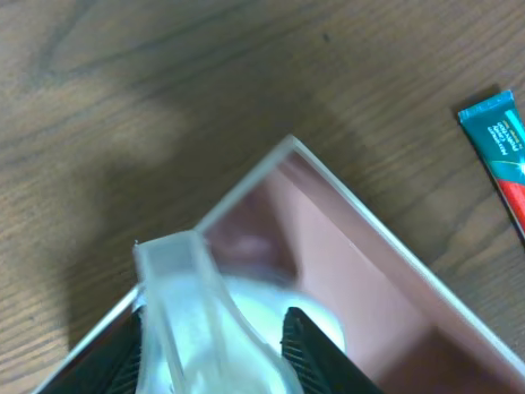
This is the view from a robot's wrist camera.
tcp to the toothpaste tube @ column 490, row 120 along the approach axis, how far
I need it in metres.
0.158 m

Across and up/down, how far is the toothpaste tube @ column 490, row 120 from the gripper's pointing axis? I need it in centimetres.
right by 17.1 cm / up by 2.3 cm

